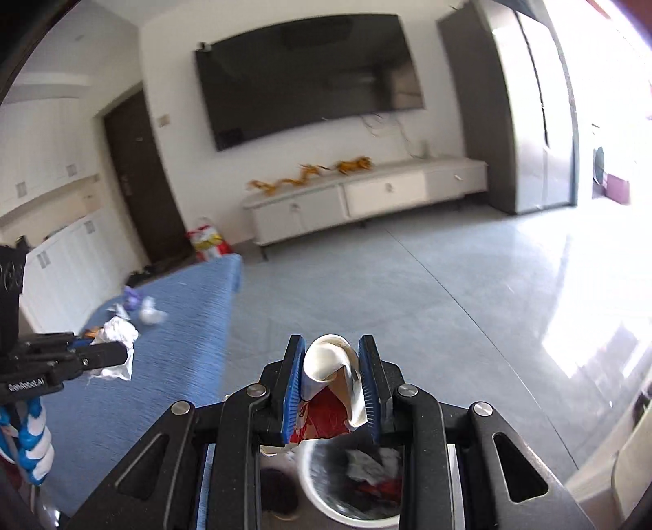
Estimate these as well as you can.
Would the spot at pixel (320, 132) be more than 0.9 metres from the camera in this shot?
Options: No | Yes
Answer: Yes
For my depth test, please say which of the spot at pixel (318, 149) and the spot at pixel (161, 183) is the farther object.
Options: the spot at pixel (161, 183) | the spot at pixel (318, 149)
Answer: the spot at pixel (161, 183)
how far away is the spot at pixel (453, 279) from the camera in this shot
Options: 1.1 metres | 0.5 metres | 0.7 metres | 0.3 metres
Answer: 1.1 metres
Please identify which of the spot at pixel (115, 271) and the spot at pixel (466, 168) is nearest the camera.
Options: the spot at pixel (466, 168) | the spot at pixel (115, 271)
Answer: the spot at pixel (466, 168)
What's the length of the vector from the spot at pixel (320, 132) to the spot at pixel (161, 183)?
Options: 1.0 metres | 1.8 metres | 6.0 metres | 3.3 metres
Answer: 1.8 metres
